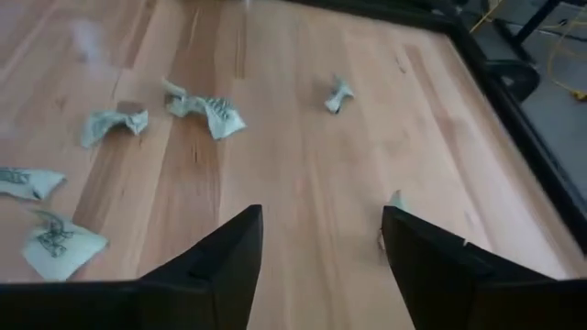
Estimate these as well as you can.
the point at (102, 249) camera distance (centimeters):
17.7
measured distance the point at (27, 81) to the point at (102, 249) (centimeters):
16.1
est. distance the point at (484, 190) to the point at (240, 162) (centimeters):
22.9
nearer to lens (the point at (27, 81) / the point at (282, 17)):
point at (27, 81)
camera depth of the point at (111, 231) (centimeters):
18.4
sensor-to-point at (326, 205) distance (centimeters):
23.1
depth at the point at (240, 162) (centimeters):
23.6
